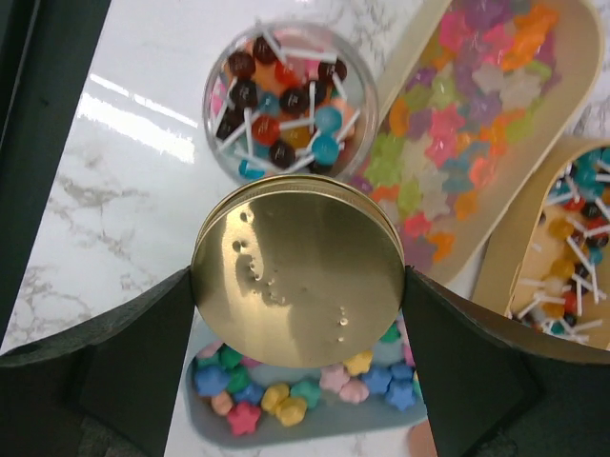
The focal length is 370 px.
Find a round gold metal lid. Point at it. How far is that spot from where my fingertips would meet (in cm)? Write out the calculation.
Where the fingertips would meet: pixel (298, 281), depth ≈ 14.9 cm
Round gold metal lid: pixel (296, 239), depth ≈ 13.0 cm
Ahead = object depth − fingertip depth = 13.0 − 14.9 = -1.9 cm
Right of the fingertips ≈ 0.0 cm
Down from the fingertips ≈ -1.7 cm
Distance = √(ahead² + right² + down²) = √((-1.9)² + 0.0² + (-1.7)²) = 2.5 cm
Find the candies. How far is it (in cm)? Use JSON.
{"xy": [287, 95], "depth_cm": 18.3}
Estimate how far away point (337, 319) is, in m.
0.142
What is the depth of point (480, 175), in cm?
24.2
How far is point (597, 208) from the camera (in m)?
0.269
